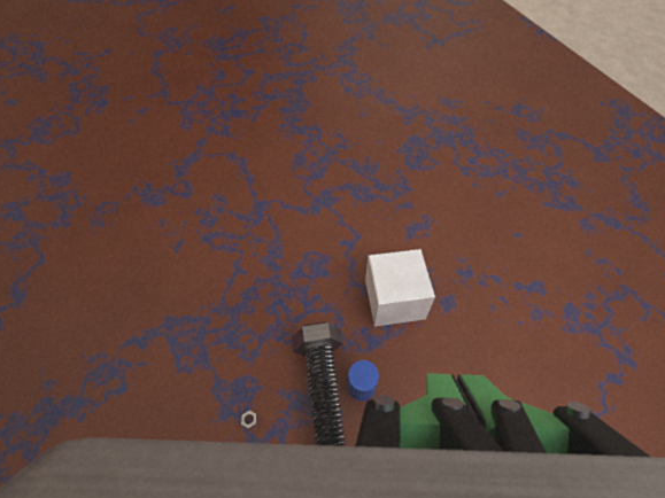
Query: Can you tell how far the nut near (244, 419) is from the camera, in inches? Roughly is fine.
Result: About 11 in.
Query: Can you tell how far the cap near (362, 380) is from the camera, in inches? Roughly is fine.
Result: About 11 in.
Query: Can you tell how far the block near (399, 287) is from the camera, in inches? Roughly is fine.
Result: About 12 in.
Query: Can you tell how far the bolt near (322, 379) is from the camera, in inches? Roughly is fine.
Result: About 11 in.
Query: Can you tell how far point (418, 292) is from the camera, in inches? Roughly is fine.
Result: About 12 in.
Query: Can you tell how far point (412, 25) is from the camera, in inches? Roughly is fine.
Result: About 22 in.
